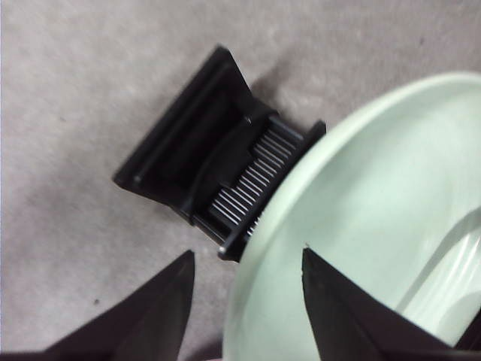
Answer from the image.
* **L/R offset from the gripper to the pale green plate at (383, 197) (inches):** right: 2.6
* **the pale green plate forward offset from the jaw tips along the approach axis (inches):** 1.9
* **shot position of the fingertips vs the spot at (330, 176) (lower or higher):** lower
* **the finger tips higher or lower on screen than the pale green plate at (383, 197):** lower
